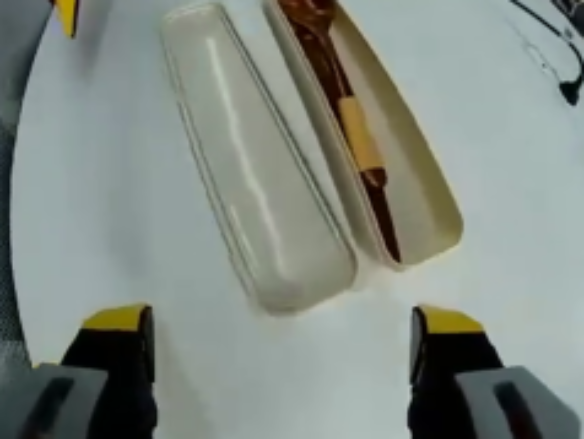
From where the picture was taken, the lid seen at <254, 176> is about 15 centimeters away.
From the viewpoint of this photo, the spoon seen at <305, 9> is 17 centimeters away.
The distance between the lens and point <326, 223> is 15 centimeters.
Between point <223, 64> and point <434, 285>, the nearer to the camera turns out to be point <434, 285>.
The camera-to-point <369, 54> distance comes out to 17 centimeters.
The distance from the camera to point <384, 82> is 16 centimeters.
